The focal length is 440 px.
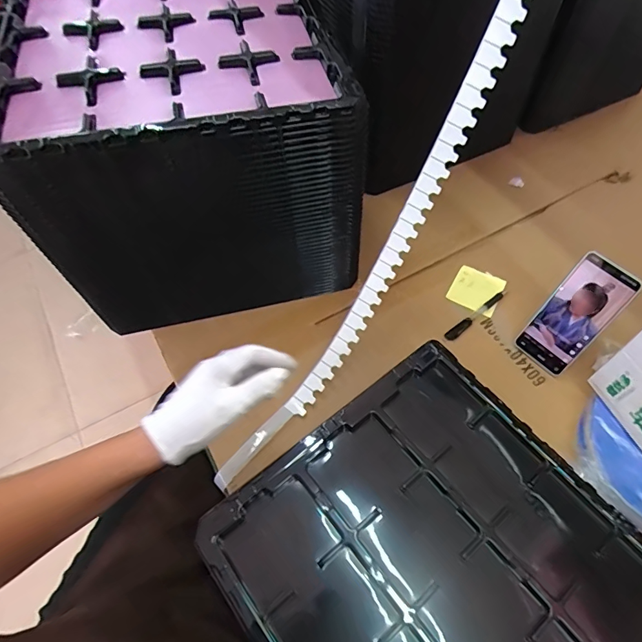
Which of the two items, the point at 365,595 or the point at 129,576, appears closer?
the point at 365,595

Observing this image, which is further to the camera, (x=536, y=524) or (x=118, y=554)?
(x=118, y=554)

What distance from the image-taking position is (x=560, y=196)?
78.2 centimetres

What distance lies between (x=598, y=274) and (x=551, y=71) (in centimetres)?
47.3

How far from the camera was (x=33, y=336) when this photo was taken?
4.824 feet

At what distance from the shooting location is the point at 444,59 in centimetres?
61.9

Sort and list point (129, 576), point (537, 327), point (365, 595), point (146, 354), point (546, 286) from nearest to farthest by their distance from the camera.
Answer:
point (365, 595) → point (129, 576) → point (537, 327) → point (546, 286) → point (146, 354)

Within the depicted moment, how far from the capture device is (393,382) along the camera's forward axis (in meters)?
0.504

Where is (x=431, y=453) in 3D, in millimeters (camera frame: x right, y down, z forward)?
(120, 143, 473)

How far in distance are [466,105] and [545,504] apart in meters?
0.415

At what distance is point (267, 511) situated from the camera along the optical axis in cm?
44.5

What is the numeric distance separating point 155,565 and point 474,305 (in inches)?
21.25

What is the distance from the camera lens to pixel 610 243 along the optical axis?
704 millimetres

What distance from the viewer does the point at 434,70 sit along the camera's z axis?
0.630 meters

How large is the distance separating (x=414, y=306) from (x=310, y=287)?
179 mm

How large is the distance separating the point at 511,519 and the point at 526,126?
77.3cm

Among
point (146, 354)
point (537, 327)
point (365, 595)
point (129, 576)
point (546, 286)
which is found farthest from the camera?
point (146, 354)

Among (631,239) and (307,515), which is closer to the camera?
(307,515)

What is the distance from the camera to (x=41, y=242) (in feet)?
1.602

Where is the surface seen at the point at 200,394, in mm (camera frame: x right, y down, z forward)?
(-102, 63, 388)

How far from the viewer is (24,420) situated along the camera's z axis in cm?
152.9

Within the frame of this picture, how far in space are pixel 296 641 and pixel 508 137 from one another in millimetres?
875

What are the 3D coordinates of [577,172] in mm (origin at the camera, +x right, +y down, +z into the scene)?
(491, -283, 817)
